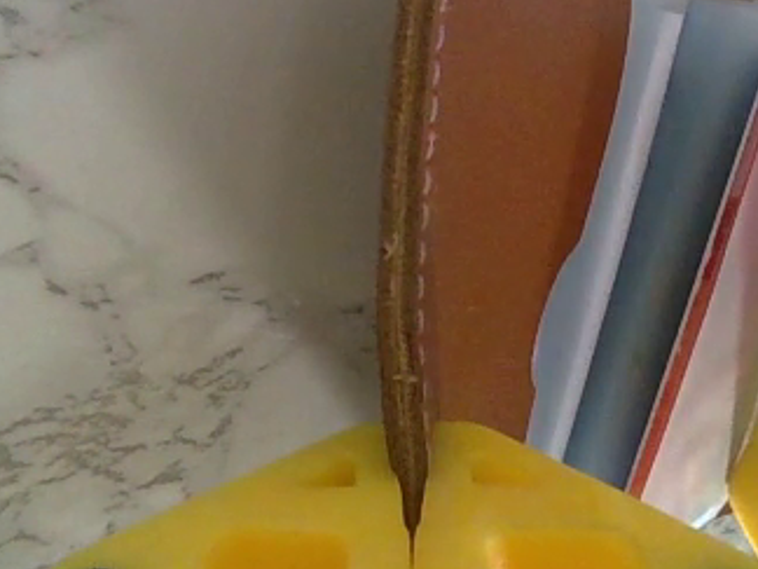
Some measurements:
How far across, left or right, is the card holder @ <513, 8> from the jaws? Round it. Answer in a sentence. I'd say 0.01 metres right.
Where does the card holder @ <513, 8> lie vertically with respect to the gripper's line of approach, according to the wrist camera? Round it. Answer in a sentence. Offset is 0.04 metres up.
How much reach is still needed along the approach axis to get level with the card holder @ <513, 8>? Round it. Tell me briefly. Close to 0.03 metres.
